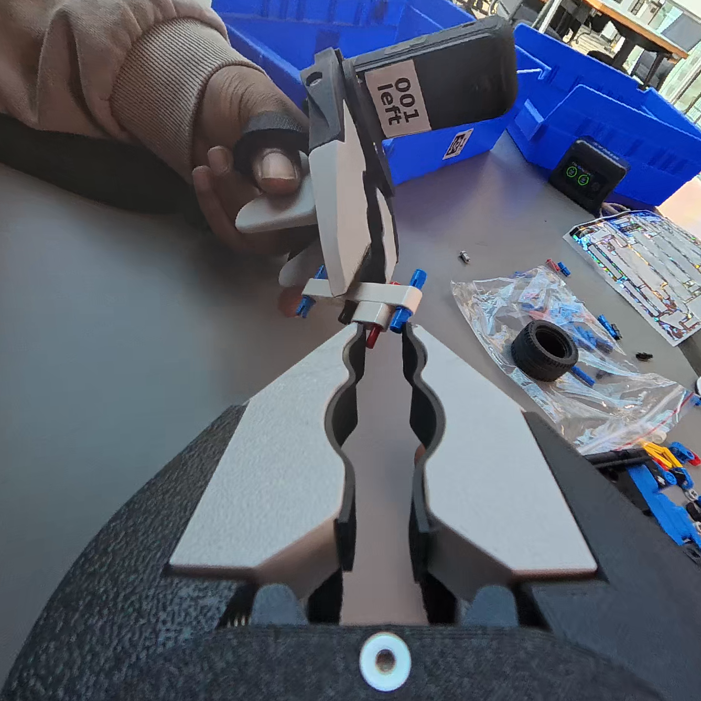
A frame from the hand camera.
Which of the spot at column 341, row 434 or the parts bag located at column 565, row 353 is the shorter distance from the camera? Answer: Pretty sure it's the spot at column 341, row 434.
farther from camera: the spot at column 527, row 196 or the spot at column 2, row 245? Answer: The spot at column 527, row 196, by depth.
How much distance separates the camera from the spot at column 103, row 537? Roughly is fine. Answer: About 7 cm.
